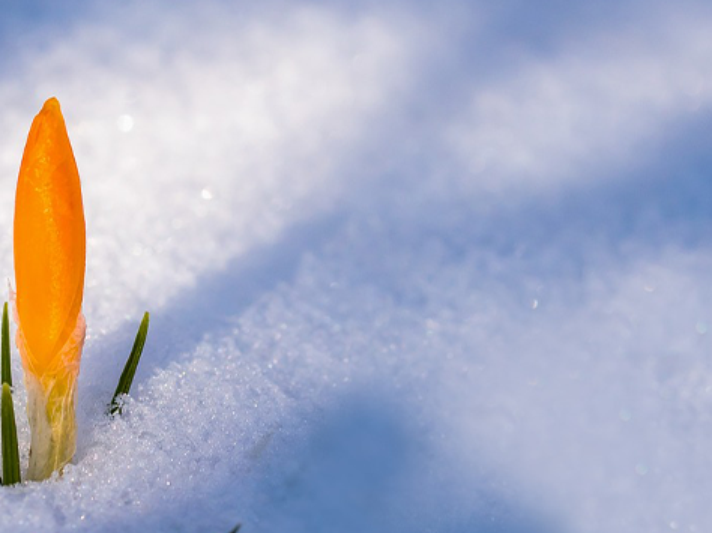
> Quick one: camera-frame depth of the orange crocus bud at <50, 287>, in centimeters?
24.2 centimeters
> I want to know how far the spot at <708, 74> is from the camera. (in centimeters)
31.3 centimeters
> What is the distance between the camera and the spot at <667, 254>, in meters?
0.282 meters
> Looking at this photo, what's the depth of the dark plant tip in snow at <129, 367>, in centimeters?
27.4 centimeters
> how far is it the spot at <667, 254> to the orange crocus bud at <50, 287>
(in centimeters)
11.1 centimeters
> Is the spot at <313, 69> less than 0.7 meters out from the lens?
yep
